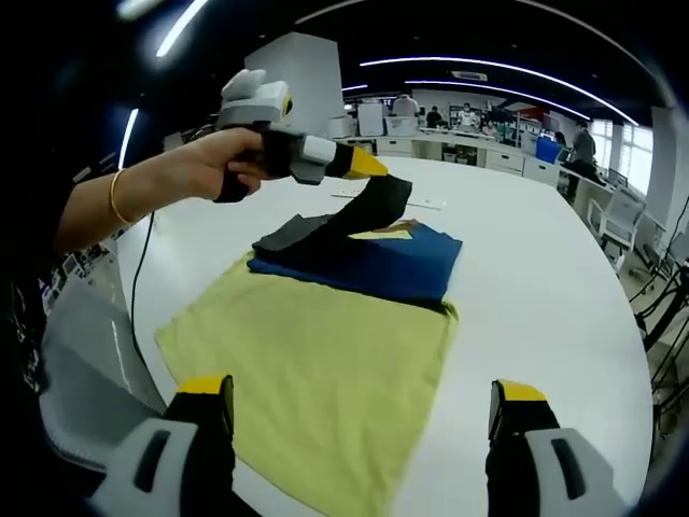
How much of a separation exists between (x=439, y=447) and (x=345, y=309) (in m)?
0.179

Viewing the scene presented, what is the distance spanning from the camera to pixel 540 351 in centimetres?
17.6

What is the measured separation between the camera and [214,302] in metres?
0.291

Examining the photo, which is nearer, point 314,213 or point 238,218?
point 314,213

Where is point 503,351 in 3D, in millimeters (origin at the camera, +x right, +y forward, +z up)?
(151, 189, -78)

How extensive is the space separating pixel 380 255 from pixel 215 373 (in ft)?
0.882

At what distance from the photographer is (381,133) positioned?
2.132 metres

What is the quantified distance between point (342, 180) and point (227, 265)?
50.0cm

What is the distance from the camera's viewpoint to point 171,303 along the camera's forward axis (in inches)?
11.73

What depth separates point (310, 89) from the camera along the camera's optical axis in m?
2.229

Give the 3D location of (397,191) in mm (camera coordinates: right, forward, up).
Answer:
(44, 229, 91)

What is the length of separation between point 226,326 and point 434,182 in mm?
662

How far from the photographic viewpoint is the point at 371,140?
7.411 feet

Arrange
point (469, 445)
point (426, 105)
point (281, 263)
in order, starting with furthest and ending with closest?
point (426, 105) > point (281, 263) > point (469, 445)

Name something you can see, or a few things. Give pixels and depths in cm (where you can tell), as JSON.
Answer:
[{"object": "yellow-green template cloth", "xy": [312, 350], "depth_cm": 22.0}, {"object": "table", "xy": [538, 302], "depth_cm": 23.0}, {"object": "navy garment", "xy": [377, 264], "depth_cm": 31.5}, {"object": "black cable", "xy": [134, 292]}]

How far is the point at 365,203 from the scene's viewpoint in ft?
0.789

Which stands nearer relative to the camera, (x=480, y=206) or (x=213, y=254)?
(x=213, y=254)

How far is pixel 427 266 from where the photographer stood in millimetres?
298
